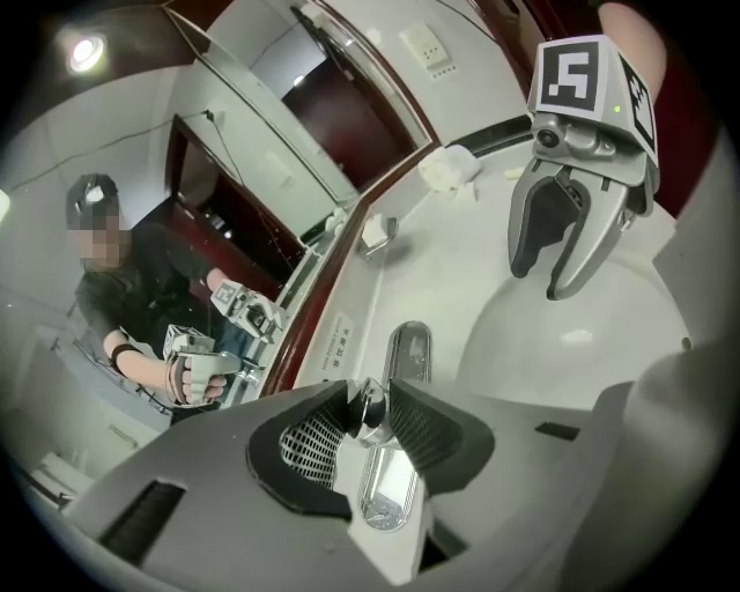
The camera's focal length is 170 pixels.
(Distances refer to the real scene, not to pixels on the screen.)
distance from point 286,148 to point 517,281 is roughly 86.7 centimetres
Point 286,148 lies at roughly 55.8 centimetres from the camera.
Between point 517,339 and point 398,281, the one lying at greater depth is point 398,281.
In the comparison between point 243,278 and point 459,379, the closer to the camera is point 459,379.
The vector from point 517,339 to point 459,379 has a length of 8.5 centimetres.
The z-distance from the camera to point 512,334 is 17.1 centimetres.
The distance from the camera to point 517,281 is 20.2 centimetres.
